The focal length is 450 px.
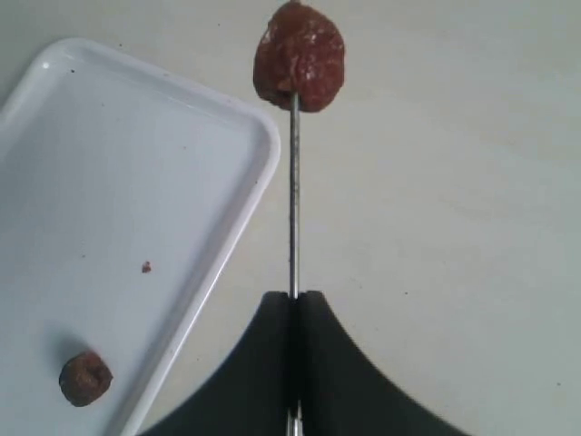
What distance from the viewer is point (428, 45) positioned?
10.60 inches

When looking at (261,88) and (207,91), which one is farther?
(207,91)

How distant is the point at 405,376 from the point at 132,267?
0.162m

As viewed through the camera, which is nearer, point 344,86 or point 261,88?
point 261,88

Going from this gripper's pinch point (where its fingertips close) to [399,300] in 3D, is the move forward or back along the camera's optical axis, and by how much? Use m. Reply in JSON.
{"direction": "forward", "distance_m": 0.111}

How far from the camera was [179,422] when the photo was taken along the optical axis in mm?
63

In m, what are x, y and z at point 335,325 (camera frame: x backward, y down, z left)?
(-0.096, 0.027, -0.010)

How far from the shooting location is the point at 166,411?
0.781 ft

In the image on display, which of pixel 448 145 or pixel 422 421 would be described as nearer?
pixel 422 421

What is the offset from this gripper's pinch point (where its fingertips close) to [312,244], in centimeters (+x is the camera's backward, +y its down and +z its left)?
(-12.8, -0.8, -1.1)

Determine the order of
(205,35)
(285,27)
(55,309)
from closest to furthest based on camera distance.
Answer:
(285,27)
(55,309)
(205,35)

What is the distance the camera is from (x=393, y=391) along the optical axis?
7.2cm

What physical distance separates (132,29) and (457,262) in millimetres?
262

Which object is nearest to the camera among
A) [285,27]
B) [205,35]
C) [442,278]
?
[285,27]

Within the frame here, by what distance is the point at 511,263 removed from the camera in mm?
226

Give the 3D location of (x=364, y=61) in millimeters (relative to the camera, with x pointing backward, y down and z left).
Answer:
(-274, -84, -46)

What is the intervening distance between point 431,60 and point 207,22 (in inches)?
5.88

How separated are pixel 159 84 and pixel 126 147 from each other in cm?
4.7

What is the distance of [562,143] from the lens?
238 millimetres

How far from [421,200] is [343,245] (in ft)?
0.161

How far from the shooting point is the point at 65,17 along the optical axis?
32.9 centimetres

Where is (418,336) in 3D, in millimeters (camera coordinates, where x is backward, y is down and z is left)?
(-225, 68, -65)

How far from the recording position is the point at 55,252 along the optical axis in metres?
0.275

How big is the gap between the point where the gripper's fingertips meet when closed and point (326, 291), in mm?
122

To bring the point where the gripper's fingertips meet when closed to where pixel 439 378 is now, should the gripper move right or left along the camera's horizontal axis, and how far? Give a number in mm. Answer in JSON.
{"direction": "right", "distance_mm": 71}

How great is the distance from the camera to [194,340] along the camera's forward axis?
0.245 meters

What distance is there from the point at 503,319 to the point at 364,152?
0.112 metres
